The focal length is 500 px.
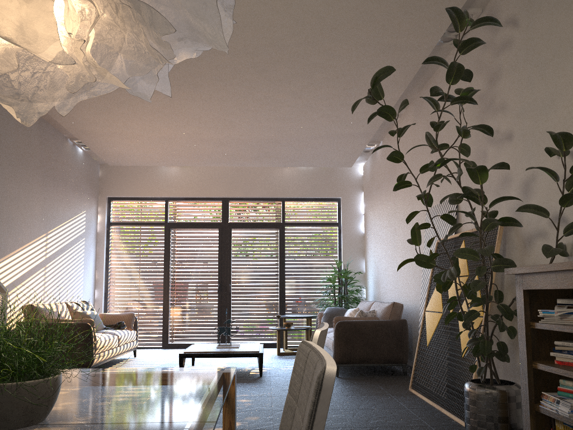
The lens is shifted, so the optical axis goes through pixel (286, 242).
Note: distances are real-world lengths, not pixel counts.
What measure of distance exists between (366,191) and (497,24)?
5921 mm

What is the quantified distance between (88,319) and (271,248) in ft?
14.1

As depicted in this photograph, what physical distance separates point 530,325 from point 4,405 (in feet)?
9.11

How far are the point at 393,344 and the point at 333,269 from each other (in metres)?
3.72

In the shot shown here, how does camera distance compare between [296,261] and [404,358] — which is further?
[296,261]

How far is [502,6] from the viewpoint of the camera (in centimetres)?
408

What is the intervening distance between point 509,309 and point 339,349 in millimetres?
3108

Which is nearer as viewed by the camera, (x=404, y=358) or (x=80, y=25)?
(x=80, y=25)

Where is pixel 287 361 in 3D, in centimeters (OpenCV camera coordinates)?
(1, 182, 756)

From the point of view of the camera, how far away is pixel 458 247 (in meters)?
4.79

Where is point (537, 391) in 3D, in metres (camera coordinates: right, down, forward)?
(1.50, 0.89, 2.96)

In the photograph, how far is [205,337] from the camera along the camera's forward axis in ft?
31.2

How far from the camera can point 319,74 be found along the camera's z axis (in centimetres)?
546

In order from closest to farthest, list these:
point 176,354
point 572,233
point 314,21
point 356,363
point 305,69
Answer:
point 572,233, point 314,21, point 305,69, point 356,363, point 176,354

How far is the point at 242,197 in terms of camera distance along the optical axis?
971 cm

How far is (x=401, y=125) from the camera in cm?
709

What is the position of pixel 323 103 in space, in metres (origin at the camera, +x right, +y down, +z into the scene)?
(0.46, -1.76, 6.28)

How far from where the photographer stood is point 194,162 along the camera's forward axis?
357 inches

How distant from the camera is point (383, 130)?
25.2 feet

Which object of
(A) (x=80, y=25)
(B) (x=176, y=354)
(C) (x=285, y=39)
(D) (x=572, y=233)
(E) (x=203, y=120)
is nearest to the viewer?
(A) (x=80, y=25)

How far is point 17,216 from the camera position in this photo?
639cm

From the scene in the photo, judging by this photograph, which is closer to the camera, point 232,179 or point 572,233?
point 572,233

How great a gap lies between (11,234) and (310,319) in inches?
192
